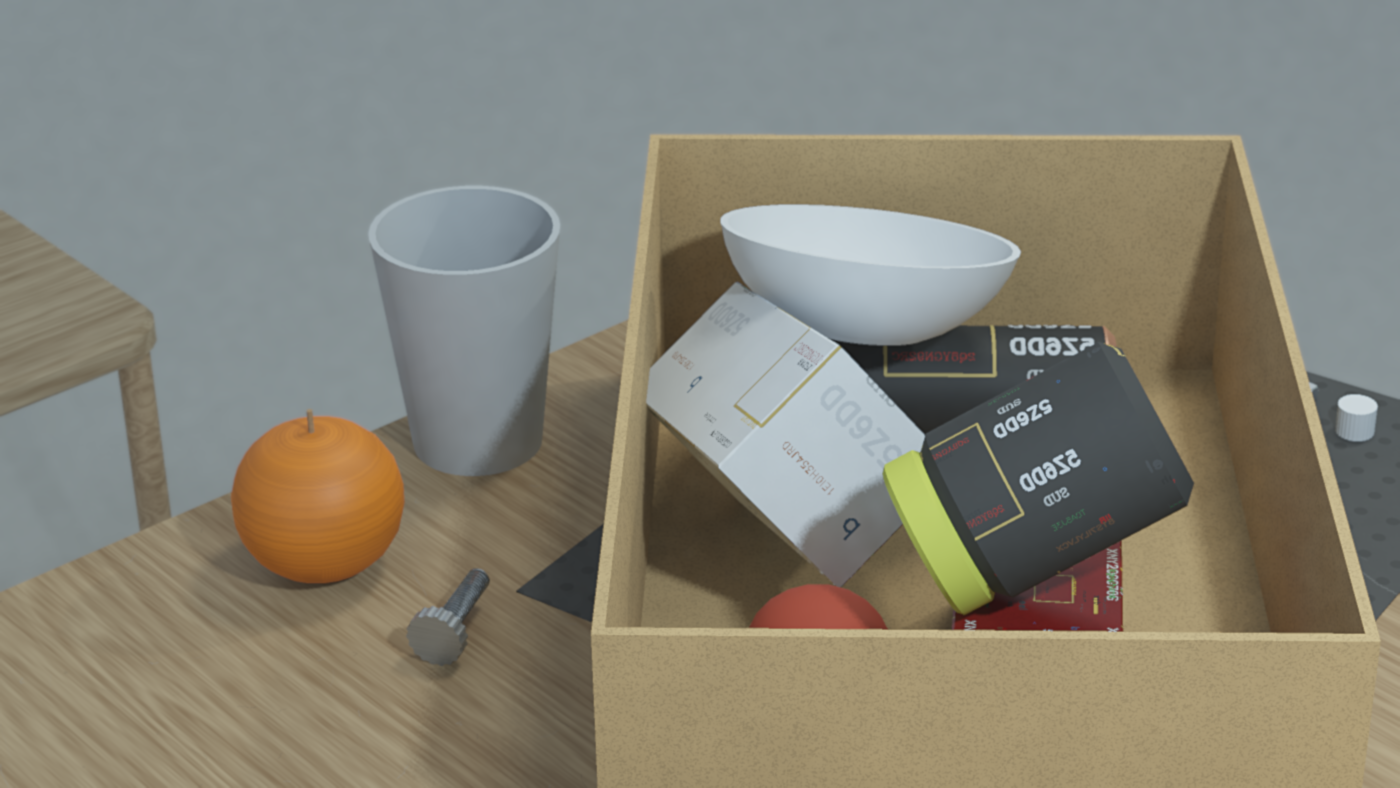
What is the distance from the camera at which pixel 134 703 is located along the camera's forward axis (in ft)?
3.750

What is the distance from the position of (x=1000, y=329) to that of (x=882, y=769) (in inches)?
12.77

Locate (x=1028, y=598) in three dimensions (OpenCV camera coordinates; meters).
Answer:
(0.119, 0.074, 1.061)

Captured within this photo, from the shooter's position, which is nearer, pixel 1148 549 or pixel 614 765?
pixel 614 765

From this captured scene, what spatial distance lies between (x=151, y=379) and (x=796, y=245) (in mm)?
1237

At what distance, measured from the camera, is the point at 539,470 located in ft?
4.214

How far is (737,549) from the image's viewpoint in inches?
48.11

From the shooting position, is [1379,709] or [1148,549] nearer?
[1379,709]

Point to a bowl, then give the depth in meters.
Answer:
(867, 287), 1.167 meters

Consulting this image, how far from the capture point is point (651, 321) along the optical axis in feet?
4.063

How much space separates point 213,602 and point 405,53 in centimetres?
280.6

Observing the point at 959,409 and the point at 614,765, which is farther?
the point at 959,409

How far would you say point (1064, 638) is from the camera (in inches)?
37.97

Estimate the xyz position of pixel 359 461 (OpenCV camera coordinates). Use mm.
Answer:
(-138, 27, 1183)

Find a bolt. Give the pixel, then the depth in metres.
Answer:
(445, 623), 1.149 metres

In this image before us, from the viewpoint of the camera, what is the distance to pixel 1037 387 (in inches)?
40.32

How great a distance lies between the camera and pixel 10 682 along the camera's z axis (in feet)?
3.793

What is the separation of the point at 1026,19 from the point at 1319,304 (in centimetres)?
85.0

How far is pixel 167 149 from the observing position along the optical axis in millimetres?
3704
